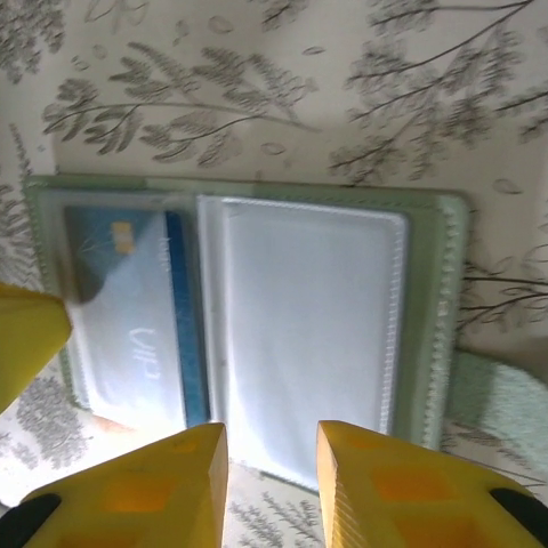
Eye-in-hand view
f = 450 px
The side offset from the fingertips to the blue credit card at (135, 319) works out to 2.0 inches left.
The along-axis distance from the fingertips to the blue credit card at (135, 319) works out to 3.0 inches.
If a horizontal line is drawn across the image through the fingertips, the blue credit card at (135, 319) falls above it.
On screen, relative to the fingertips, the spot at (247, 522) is lower.
